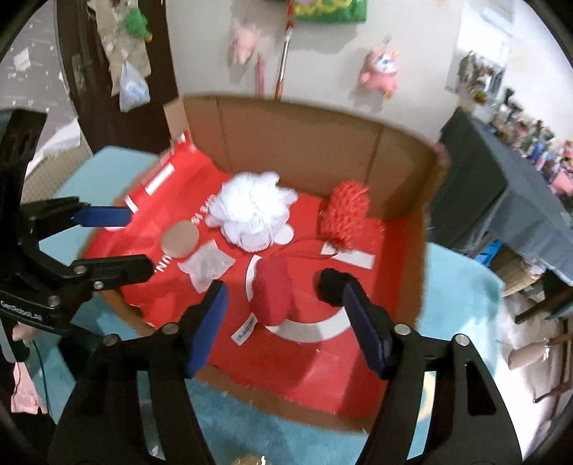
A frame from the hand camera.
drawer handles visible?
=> nope
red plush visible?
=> yep
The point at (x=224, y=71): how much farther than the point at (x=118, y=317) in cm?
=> 91.3 cm
